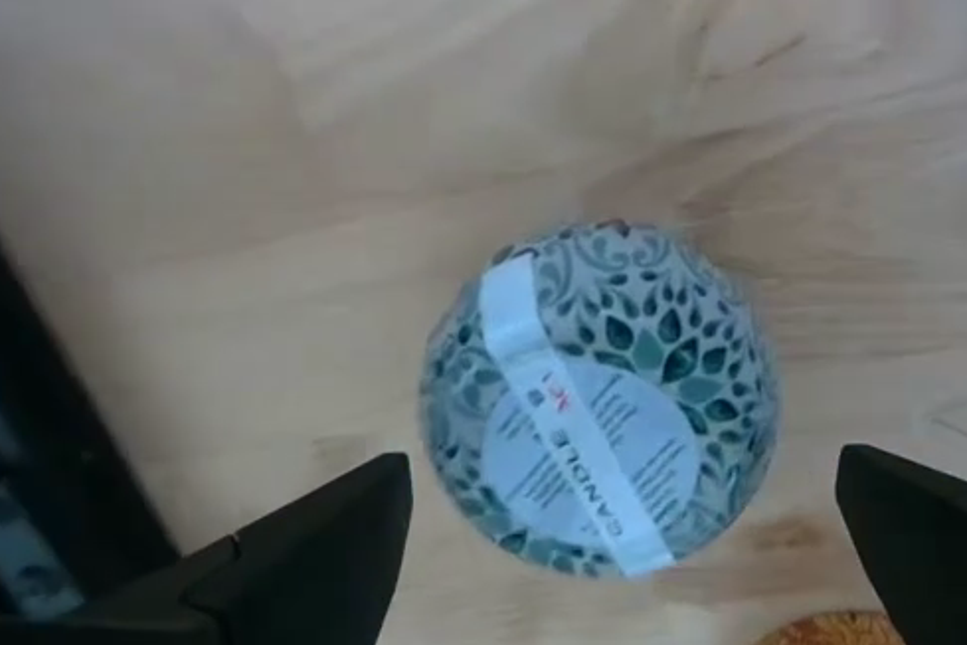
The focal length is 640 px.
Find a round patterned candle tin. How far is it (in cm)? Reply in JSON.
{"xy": [598, 384], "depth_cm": 9.8}
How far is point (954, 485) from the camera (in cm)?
8.6
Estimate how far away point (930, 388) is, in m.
0.13
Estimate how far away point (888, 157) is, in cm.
11.3
